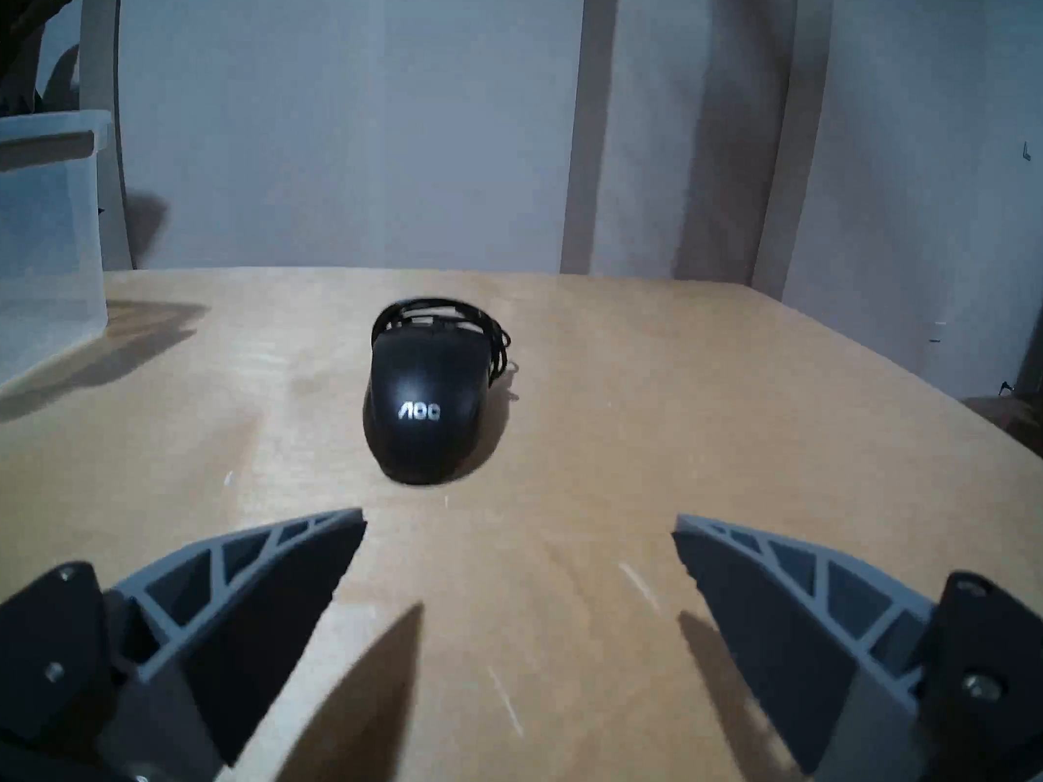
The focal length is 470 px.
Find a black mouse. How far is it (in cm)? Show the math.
Position in the image: (440, 352)
Edge pixels: (369, 381), (485, 400)
Apparent size = sqrt((485 - 369)**2 + (400 - 381)**2) = 118 px
Physical size ~ 5.2 cm
Distance from the camera = focal length * physical size / apparent size = 470 * 5.2 / 118 = 20.7 cm
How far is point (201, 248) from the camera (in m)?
1.33
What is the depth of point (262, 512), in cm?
17.4
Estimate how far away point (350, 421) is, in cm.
23.9
